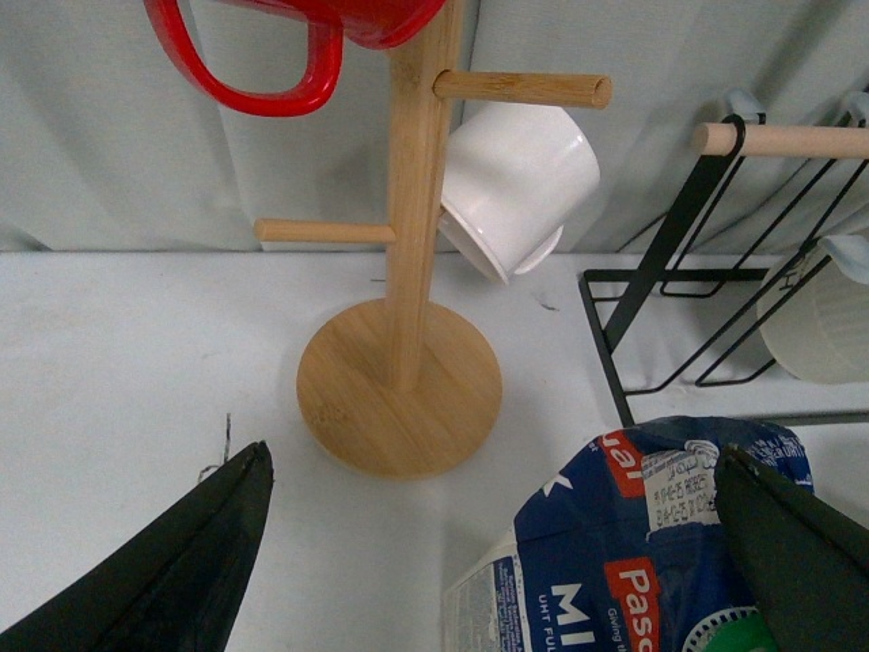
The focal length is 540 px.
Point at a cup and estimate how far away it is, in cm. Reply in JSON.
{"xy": [523, 166], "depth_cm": 22.5}
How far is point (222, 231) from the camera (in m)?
0.361
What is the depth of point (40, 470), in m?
0.294
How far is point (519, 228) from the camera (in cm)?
23.3
